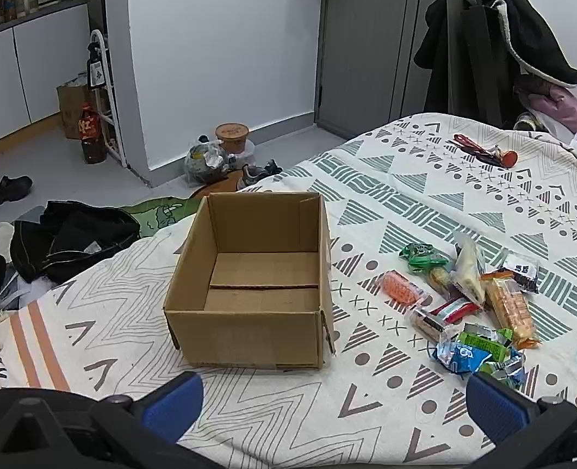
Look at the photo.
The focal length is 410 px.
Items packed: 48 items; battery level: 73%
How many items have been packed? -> 48 items
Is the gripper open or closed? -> The gripper is open.
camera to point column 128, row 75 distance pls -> 132.6 cm
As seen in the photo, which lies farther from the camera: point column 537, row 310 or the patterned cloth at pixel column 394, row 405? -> point column 537, row 310
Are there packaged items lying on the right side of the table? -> Yes, several packaged items lie on the right side of the table.
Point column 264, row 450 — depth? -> 32.9 cm
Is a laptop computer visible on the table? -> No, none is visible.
